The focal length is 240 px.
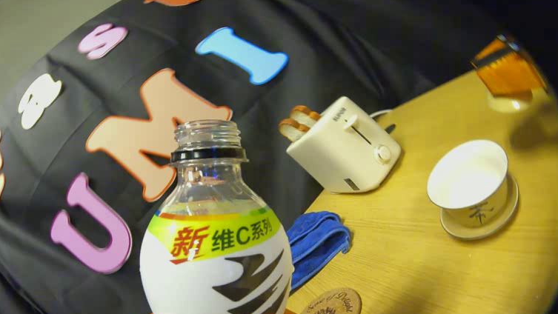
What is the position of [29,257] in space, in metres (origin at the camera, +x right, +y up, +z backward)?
(-0.798, -0.325, -0.374)

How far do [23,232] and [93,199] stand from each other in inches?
13.13

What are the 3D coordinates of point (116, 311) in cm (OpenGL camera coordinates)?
(-46.4, -50.7, -43.3)

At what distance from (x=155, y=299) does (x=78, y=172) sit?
69.8cm

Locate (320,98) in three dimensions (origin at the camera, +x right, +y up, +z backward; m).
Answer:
(0.132, 0.204, -0.710)

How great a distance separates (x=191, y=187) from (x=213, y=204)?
0.040ft

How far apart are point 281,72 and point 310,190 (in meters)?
0.41

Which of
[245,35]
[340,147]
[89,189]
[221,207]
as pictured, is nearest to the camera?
[221,207]

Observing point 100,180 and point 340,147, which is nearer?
point 340,147

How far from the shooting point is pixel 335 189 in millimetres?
480

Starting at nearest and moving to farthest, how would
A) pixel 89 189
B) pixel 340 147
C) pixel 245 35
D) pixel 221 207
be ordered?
pixel 221 207 < pixel 340 147 < pixel 89 189 < pixel 245 35

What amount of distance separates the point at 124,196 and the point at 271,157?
42.6 centimetres

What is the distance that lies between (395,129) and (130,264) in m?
0.82

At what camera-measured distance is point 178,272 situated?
5.5 cm

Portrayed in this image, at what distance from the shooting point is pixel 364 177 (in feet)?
1.22

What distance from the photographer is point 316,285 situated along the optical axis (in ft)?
0.91

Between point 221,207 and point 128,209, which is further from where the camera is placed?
point 128,209

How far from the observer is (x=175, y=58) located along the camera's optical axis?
2.075 feet

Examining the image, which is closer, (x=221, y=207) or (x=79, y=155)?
(x=221, y=207)

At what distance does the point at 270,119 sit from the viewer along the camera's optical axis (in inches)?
26.44

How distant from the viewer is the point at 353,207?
0.40m

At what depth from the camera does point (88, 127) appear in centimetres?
53.3

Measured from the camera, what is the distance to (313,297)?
0.26m
